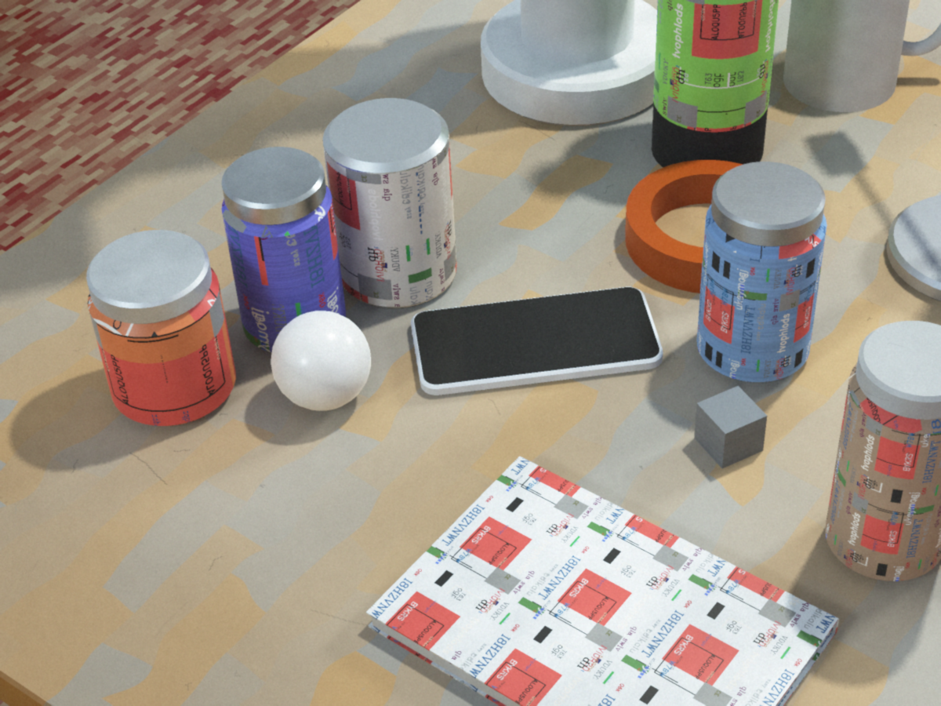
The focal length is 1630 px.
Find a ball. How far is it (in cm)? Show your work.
Pixel: (321, 360)
Edge pixels: (286, 325), (355, 395)
Size in the image = sqrt((355 - 286)^2 + (395 - 325)^2) = 98 px
Actual size: about 5.5 cm
Distance from the camera = focal length * actual size / size in the image = 1630 * 5.5 / 98 = 91.5 cm
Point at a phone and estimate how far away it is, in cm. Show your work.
Pixel: (535, 340)
Edge pixels: (416, 355), (654, 325)
Size in the image = sqrt((654 - 416)^2 + (355 - 325)^2) = 240 px
Actual size: about 14.3 cm
Distance from the camera = focal length * actual size / size in the image = 1630 * 14.3 / 240 = 97.1 cm
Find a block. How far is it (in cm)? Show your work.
Pixel: (730, 427)
Edge pixels: (697, 441), (763, 412)
Size in the image = sqrt((763 - 697)^2 + (441 - 412)^2) = 72 px
Actual size: about 4.1 cm
Distance from the camera = focal length * actual size / size in the image = 1630 * 4.1 / 72 = 92.8 cm
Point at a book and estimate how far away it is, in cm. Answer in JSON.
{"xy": [594, 608], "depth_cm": 80.9}
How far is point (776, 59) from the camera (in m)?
1.19
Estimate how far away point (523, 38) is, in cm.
115.0
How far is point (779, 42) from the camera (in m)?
1.21
